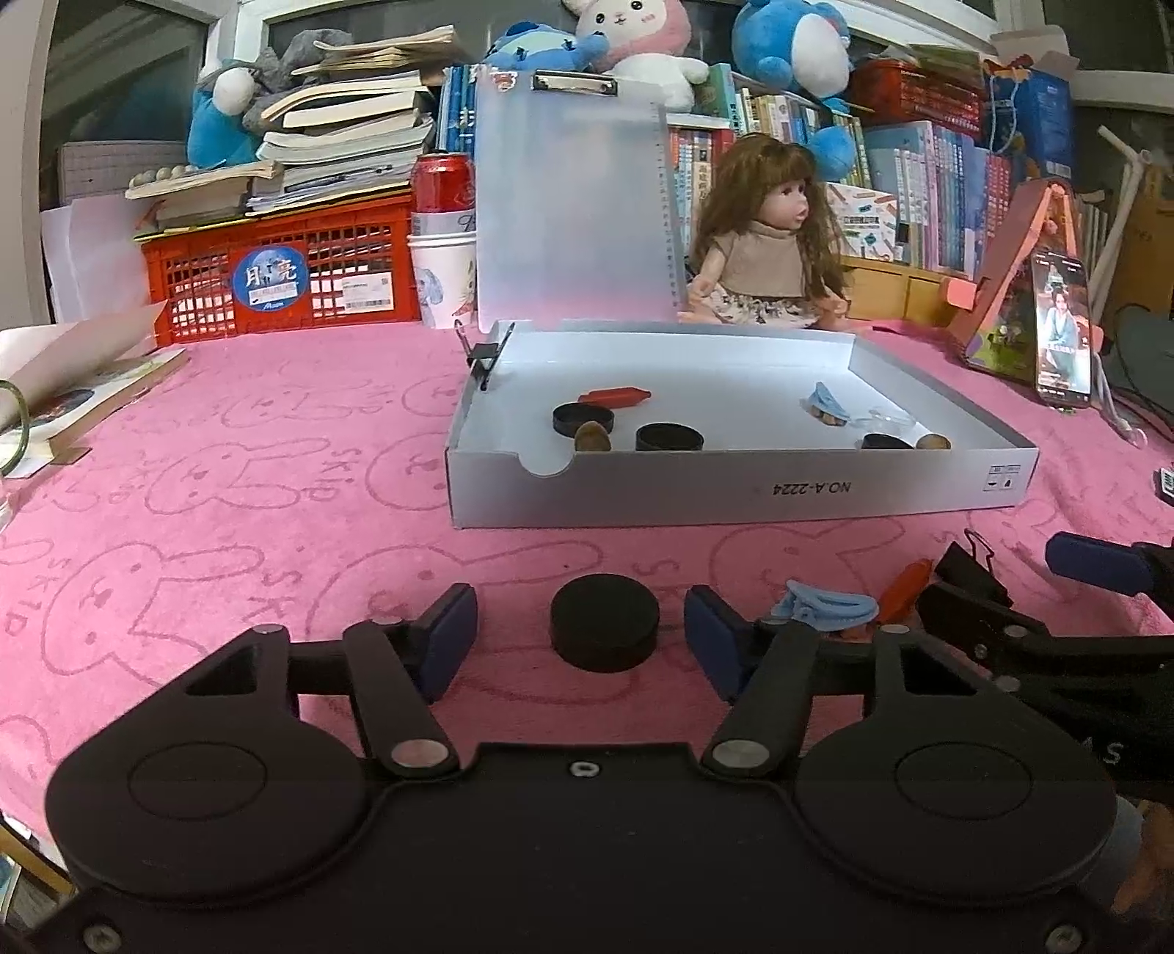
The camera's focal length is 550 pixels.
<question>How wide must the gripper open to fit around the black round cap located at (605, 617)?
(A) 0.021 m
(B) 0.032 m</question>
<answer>(B)</answer>
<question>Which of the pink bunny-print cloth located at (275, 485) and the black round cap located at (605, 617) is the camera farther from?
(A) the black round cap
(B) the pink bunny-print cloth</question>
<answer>(B)</answer>
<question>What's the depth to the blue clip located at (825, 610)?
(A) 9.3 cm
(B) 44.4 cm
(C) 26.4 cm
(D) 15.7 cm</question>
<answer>(D)</answer>
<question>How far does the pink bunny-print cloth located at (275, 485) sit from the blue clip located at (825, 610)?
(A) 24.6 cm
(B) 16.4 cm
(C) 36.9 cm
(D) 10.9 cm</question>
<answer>(A)</answer>
